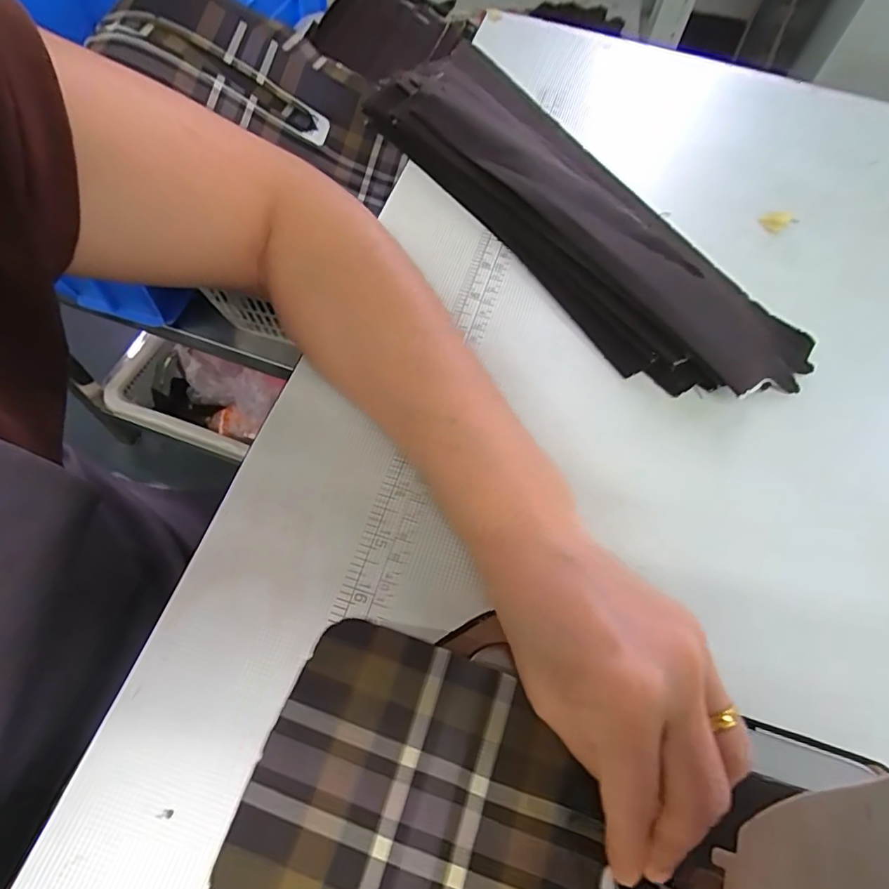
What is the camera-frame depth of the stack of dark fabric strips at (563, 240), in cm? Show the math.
Opposite edges: (415, 69), (791, 393)
Actual size across the view ≈ 31.7 cm
Apparent size = √((791 − 415)² + (393 − 69)²) = 496 px
Focal length ≈ 520 px
Distance = focal length × actual size / apparent size = 520 × 31.7 / 496 = 33.2 cm
